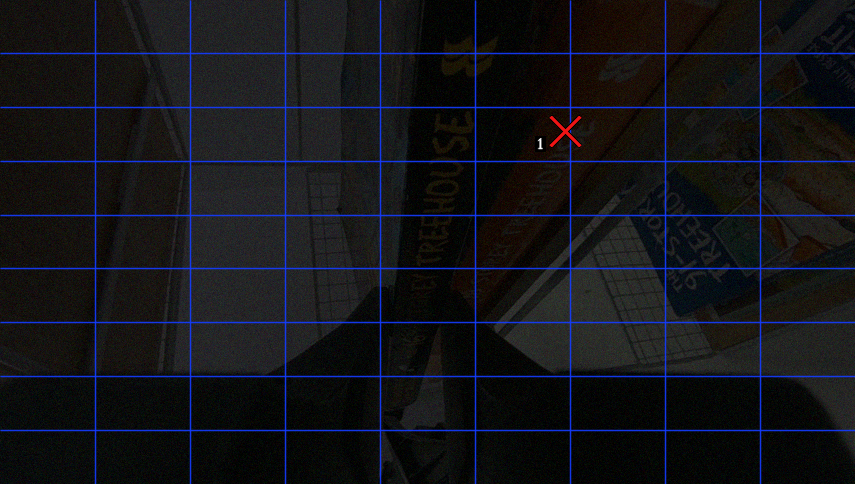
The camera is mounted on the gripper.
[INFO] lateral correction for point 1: Right
